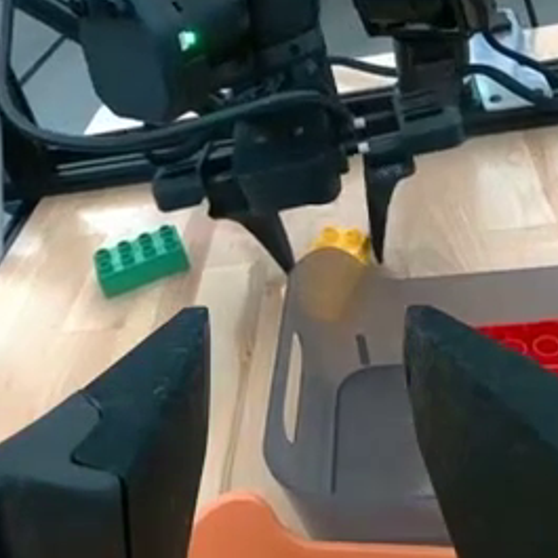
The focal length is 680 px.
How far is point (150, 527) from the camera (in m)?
0.07
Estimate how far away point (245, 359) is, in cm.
39.6
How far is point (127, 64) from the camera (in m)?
0.29
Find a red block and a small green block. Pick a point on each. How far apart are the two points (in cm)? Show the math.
Red block: pixel (546, 340), depth: about 31.5 cm
Small green block: pixel (144, 257), depth: about 47.2 cm
Gap in the image plane: about 21.0 cm
Depth gap = 47.2 - 31.5 = 15.7 cm
Distance = sqrt(gap in the image plane^2 + depth gap^2) = sqrt(21.0^2 + 15.7^2) = 26.2 cm
